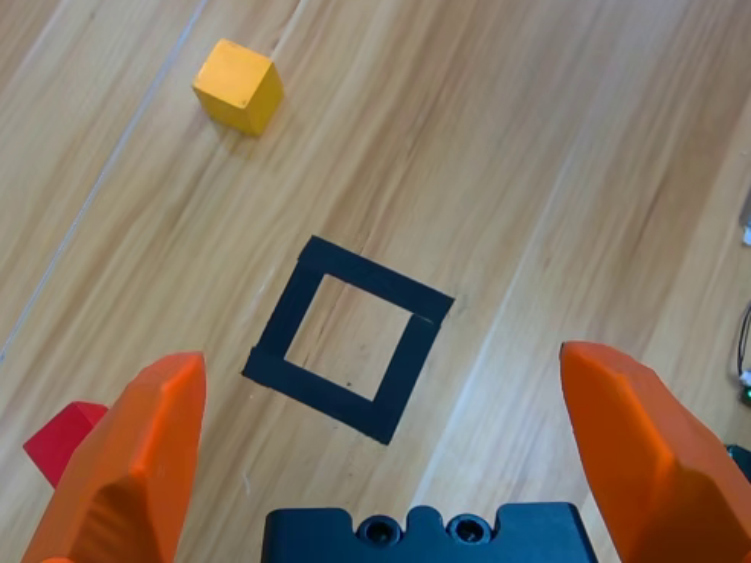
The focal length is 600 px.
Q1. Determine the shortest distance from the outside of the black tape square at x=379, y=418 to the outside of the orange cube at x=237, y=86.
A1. Around 8.0 cm.

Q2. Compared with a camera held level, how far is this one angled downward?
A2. Around 74°.

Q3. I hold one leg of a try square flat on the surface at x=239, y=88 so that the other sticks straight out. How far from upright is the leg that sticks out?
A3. Around 3°.

